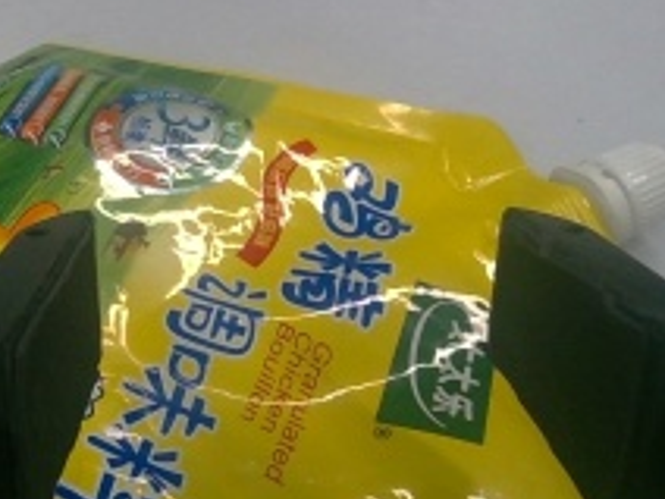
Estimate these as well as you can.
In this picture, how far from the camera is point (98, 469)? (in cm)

11.9 centimeters.

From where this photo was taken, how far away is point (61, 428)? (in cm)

7.7 centimeters.

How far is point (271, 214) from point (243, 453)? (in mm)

56 millimeters.

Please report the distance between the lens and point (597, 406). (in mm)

80 millimeters.

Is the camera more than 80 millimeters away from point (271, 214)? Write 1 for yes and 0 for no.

1

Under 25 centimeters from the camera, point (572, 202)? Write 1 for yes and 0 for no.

1

